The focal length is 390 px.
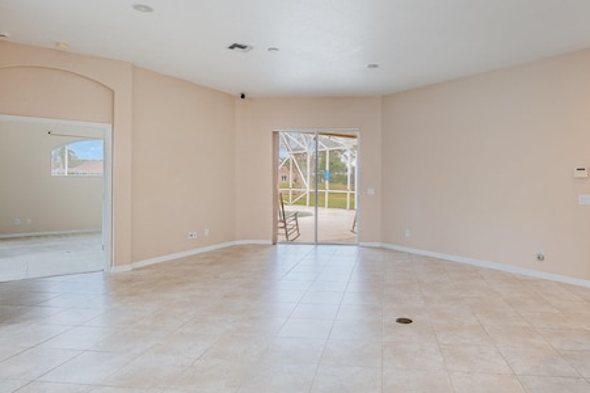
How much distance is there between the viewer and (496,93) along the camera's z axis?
17.9ft

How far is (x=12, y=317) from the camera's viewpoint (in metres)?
4.11

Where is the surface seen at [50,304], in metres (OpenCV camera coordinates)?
(-2.58, 1.16, 4.52)

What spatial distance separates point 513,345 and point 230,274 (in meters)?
3.82

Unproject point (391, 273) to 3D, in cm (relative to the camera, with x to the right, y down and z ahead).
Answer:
(142, 112, 548)

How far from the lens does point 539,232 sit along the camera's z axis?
4959 millimetres

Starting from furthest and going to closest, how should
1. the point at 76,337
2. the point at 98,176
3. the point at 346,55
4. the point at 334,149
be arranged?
the point at 98,176 > the point at 334,149 > the point at 346,55 > the point at 76,337

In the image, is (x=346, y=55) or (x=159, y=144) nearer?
(x=346, y=55)

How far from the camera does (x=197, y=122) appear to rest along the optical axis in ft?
23.7

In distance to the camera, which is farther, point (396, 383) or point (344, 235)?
point (344, 235)

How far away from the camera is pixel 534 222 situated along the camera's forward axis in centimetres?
502

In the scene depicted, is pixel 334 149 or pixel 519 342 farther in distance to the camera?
pixel 334 149

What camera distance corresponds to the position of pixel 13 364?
305 cm

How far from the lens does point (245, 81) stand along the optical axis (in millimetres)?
6809

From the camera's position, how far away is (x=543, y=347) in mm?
2847

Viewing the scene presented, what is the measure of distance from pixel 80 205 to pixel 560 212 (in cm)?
1050

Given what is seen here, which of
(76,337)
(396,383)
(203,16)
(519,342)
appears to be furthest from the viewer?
(203,16)

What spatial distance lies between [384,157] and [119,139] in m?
4.52

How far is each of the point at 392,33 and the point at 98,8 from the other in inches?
120

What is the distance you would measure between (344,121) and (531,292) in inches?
184

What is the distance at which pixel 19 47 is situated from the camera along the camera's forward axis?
5229 millimetres

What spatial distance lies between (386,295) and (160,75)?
4.92 meters

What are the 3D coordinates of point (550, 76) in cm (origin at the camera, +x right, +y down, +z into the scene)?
(344, -162, 479)
